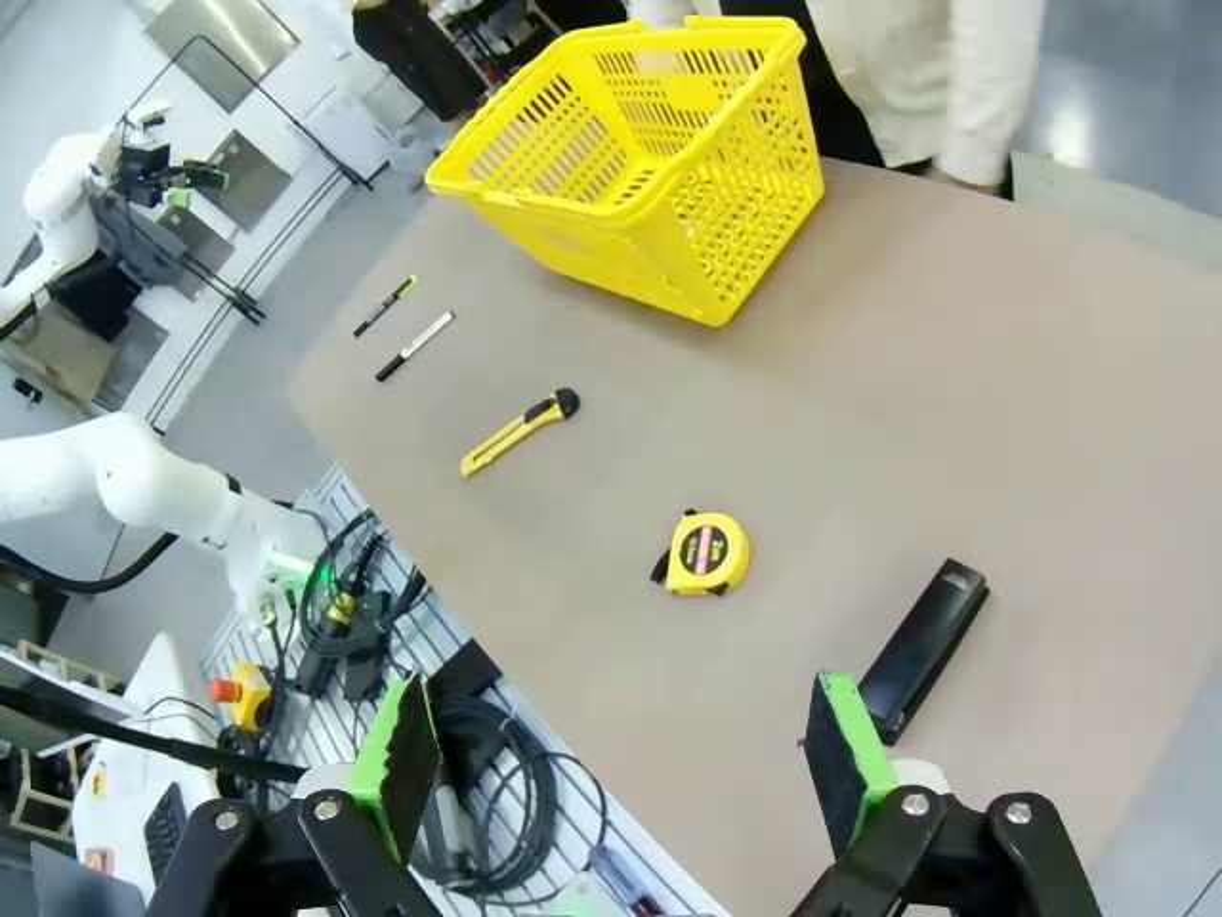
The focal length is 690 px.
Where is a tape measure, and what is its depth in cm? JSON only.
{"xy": [707, 562], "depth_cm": 49.6}
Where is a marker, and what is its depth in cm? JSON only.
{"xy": [384, 306], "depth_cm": 98.8}
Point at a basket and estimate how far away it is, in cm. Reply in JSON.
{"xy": [613, 144], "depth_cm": 77.7}
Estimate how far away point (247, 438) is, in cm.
320.0
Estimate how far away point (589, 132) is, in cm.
75.8
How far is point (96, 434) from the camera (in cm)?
73.9
